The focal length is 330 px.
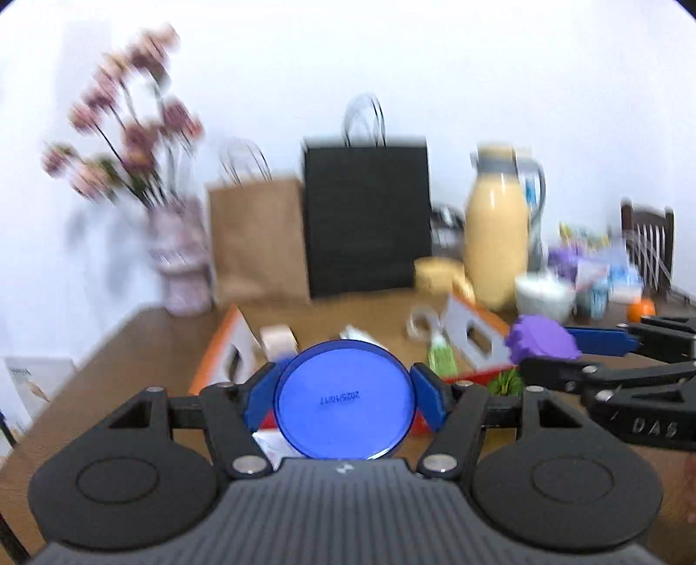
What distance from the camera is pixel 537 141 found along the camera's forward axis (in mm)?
742

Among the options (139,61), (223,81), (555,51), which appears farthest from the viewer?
(555,51)

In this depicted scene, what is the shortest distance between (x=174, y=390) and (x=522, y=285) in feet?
1.904

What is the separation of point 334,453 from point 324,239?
21.12 inches

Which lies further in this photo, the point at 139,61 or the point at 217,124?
the point at 217,124

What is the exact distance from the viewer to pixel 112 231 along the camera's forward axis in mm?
649

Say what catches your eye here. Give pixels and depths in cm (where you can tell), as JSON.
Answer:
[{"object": "blue disc", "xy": [344, 399], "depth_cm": 14.1}, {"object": "brown bag", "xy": [257, 243], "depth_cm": 65.2}, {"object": "orange", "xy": [642, 308]}, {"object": "black bag", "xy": [368, 217], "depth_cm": 63.1}, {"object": "green bottle", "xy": [440, 357], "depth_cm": 38.2}, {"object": "box", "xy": [226, 343], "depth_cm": 35.9}]

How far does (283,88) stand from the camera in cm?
62.1

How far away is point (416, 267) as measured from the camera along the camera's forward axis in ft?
1.979

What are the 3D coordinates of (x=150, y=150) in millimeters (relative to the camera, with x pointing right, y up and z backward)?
(-341, 243, -451)

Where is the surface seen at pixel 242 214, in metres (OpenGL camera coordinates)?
(-0.217, 0.158, -0.644)

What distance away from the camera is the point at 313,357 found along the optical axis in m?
0.153

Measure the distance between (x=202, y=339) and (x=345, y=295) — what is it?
0.970ft

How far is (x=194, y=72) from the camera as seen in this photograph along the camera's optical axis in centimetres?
57.1

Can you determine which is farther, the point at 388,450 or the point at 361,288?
the point at 361,288

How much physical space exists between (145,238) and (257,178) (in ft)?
1.058

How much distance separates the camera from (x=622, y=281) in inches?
21.70

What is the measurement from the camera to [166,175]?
575mm
